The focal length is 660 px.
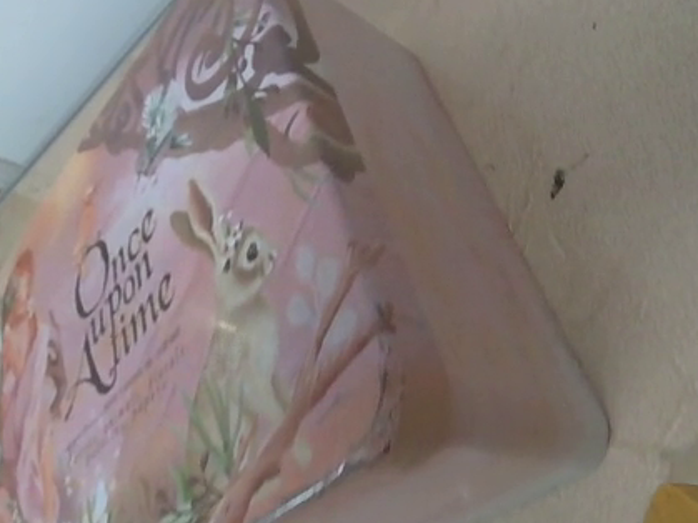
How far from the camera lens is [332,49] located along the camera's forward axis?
0.18m

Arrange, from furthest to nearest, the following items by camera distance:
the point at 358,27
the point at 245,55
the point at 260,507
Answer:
1. the point at 358,27
2. the point at 245,55
3. the point at 260,507

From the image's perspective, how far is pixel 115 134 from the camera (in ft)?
0.77

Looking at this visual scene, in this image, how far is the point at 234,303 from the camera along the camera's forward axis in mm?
153

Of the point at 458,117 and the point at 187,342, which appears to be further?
the point at 458,117

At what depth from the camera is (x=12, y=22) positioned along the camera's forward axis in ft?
1.83

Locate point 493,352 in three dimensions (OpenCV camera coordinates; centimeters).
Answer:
(3.2, 2.0, 14.6)

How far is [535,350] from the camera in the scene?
0.543 feet

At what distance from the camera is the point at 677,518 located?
0.09 m

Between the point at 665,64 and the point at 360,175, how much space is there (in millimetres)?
99

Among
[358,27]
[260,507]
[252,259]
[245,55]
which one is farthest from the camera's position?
[358,27]

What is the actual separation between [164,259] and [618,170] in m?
0.13

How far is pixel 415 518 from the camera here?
0.16 meters

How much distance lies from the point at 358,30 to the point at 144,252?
100 mm

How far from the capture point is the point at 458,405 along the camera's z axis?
0.411 ft

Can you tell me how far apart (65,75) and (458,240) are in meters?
0.58

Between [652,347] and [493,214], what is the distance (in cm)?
6.0

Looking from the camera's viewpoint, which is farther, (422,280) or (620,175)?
(620,175)

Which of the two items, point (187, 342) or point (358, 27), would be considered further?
point (358, 27)

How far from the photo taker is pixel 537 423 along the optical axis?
0.15 metres

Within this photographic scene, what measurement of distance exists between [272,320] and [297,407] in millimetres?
21

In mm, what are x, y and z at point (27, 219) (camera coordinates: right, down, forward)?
(-285, -38, 563)

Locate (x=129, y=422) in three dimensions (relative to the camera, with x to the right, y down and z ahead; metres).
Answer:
(-0.061, 0.045, 0.178)
